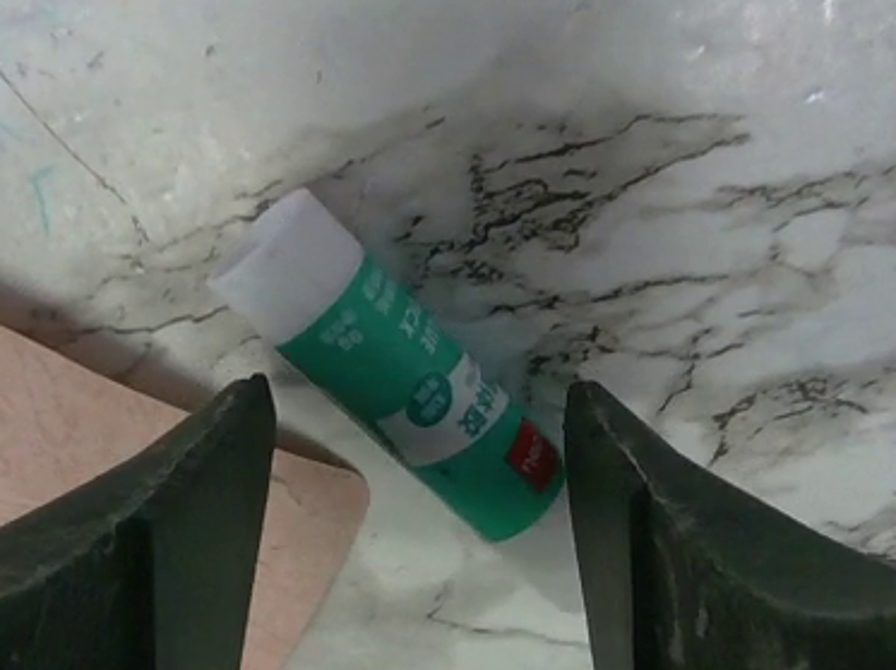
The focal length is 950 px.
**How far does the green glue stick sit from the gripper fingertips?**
Around 1.8 centimeters, I'd say.

